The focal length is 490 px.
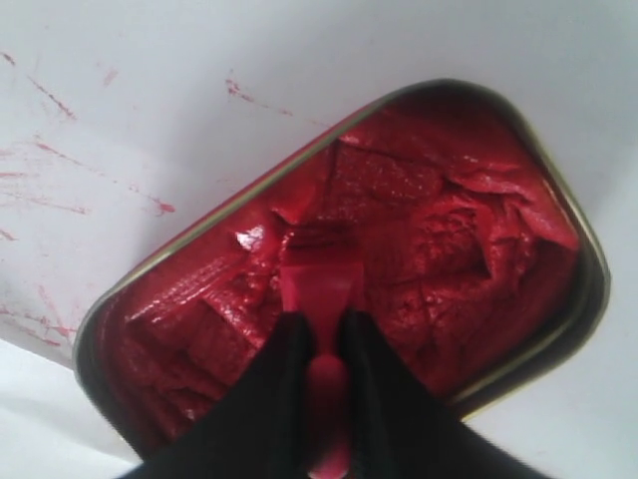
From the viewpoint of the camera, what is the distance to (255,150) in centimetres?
11.7

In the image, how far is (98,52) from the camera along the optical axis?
0.111m

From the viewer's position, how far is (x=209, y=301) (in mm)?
129

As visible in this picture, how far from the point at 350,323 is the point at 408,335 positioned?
0.100ft

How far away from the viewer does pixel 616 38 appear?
0.368 ft

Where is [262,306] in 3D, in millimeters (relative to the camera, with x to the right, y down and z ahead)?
(-15, 24, 129)

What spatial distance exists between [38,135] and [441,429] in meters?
0.107

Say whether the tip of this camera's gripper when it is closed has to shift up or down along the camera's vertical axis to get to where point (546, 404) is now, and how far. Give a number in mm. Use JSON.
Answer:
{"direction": "down", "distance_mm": 20}

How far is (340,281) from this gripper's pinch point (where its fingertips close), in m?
0.021

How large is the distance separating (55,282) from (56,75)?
0.052 meters

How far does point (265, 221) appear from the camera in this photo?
124 millimetres

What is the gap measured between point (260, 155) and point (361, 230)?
0.032m

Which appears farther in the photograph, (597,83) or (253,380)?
(597,83)

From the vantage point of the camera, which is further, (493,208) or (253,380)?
(493,208)

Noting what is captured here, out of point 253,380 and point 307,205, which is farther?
point 307,205

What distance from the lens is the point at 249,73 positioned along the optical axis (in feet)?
0.367

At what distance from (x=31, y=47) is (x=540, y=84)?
11.5 centimetres

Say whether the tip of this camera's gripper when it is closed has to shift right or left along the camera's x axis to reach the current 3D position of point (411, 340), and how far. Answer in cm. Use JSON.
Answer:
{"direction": "right", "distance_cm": 2.3}

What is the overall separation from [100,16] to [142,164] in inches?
1.31

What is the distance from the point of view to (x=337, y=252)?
0.119 metres

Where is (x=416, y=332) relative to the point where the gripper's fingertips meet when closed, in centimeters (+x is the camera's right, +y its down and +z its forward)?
(2.4, -0.1, 1.1)

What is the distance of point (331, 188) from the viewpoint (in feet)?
0.404

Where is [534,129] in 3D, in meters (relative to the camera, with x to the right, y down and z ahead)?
(0.051, -0.021, 0.116)

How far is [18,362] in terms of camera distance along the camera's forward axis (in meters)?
0.139

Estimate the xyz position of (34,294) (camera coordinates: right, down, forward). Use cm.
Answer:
(-7.4, 2.0, 12.9)
